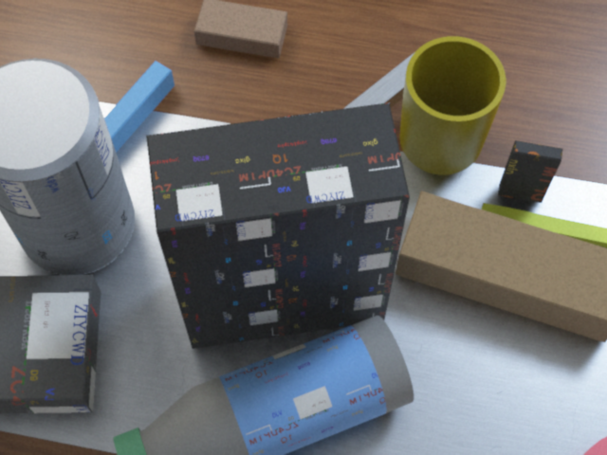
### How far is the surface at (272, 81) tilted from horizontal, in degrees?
0°.

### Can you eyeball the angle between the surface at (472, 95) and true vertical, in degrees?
2°.

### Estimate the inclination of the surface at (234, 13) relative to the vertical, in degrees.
90°.

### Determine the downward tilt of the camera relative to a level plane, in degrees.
65°.

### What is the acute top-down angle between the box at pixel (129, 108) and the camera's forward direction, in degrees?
35°.

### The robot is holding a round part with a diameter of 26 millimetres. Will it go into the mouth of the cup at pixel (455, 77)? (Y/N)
Y.

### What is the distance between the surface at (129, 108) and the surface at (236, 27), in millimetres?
83 millimetres.

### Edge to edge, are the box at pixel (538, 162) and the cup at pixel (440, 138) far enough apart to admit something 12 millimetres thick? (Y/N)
Y.

